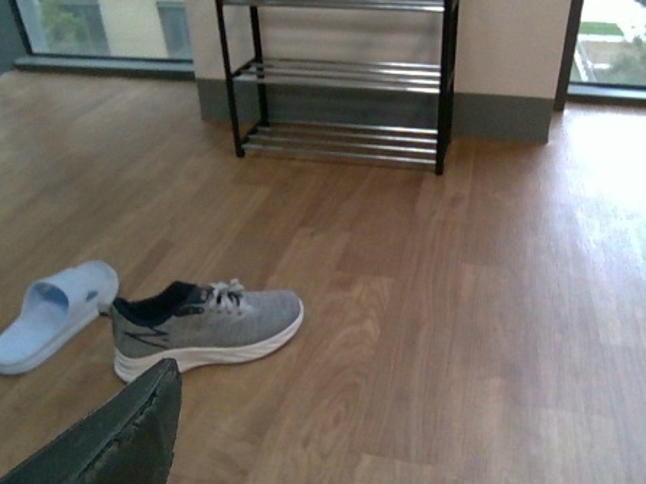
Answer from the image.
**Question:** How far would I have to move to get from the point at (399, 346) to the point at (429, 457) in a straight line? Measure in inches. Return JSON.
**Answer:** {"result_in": 7.8}

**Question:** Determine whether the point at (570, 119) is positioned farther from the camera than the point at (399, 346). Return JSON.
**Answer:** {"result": true}

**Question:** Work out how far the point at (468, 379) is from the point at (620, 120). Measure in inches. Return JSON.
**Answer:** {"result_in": 46.3}

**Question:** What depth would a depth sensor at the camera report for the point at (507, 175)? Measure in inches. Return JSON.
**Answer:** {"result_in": 52.1}

